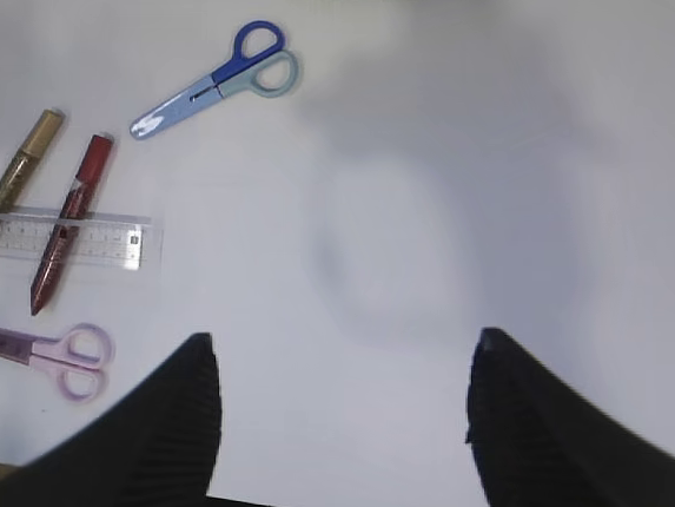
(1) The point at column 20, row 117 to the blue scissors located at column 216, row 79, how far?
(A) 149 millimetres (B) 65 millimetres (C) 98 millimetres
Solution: A
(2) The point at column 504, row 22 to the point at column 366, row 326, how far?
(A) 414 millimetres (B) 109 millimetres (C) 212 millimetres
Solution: C
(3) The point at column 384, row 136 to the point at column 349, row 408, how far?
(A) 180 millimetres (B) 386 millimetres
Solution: A
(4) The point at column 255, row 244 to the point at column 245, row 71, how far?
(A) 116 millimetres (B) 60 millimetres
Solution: A
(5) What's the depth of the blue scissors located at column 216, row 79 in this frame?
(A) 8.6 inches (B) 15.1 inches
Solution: B
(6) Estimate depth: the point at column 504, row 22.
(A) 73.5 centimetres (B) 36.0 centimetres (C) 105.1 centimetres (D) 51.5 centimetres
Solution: B
